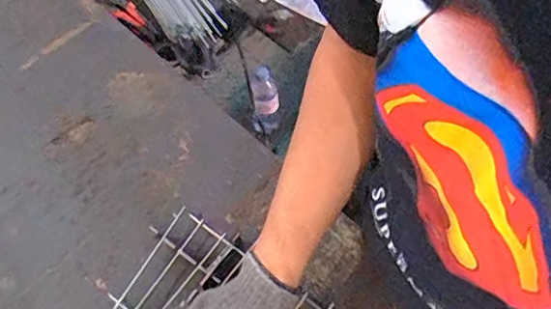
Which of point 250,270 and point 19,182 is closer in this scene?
point 250,270

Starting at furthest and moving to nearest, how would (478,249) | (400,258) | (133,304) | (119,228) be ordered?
1. (119,228)
2. (133,304)
3. (400,258)
4. (478,249)

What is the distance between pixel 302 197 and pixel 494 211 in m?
0.212

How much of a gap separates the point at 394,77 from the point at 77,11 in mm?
622

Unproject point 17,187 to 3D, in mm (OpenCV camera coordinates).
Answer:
(-309, 40, 651)

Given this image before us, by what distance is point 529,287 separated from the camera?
0.277 metres

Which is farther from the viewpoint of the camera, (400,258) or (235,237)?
(235,237)

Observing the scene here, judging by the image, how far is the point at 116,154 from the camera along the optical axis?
0.669 meters

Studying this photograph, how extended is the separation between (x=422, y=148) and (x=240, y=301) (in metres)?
0.225

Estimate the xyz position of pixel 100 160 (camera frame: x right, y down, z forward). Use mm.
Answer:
(-215, 8, 666)

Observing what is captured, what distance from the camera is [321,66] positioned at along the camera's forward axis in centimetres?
48.2

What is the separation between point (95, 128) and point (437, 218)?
47.8 cm

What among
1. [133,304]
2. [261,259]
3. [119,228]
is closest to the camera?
[261,259]

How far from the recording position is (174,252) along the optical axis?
58.2cm

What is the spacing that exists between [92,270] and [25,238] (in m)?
0.093

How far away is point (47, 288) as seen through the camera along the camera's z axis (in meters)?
0.586

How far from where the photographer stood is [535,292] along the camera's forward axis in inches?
10.77

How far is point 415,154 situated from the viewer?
368 mm

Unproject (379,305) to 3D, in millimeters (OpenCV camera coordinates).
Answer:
(102, 148, 533)

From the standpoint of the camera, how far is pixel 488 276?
0.314 m

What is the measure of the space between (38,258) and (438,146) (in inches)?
18.37

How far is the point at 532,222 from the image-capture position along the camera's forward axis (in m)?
0.258

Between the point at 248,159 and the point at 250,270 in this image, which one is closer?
the point at 250,270
